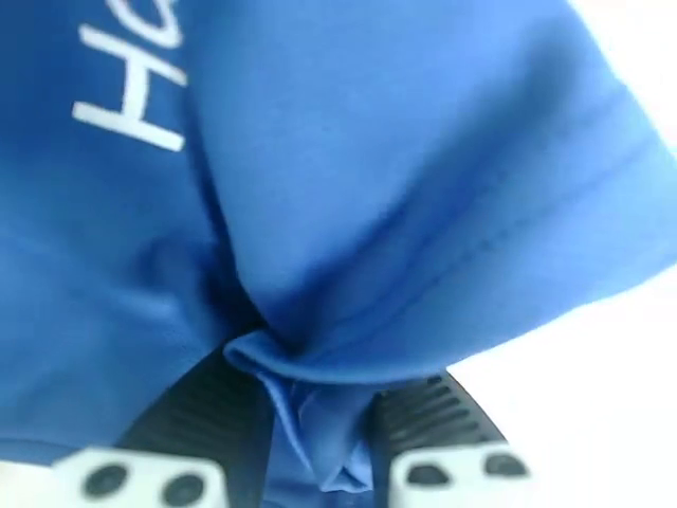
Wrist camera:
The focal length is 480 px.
Operator: Is the gap between the camera and pixel (220, 365) smaller than 200 mm?
Robot: yes
Operator: Quick one: depth of pixel (235, 364), in millimeters? Just the number.
Robot: 107
Operator: How far from the camera would you say pixel (165, 442) is, in millimeters? Just the number.
Robot: 83
Operator: Say which is more distant from the camera: pixel (158, 471) or pixel (367, 393).
Robot: pixel (367, 393)
Operator: Range to pixel (299, 315), in millimeters? Just the number.
Robot: 119
Operator: Estimate how far from the lens pixel (168, 418) is. Measure in millimeters. Just the number.
Robot: 89
Operator: If you measured straight from pixel (367, 393) to pixel (158, 471) with a ruler, what would you get, in millimeters? Just the number.
Robot: 46
Operator: Pixel (165, 442) is how far from pixel (299, 315), in millimeters? Just the number.
Robot: 45
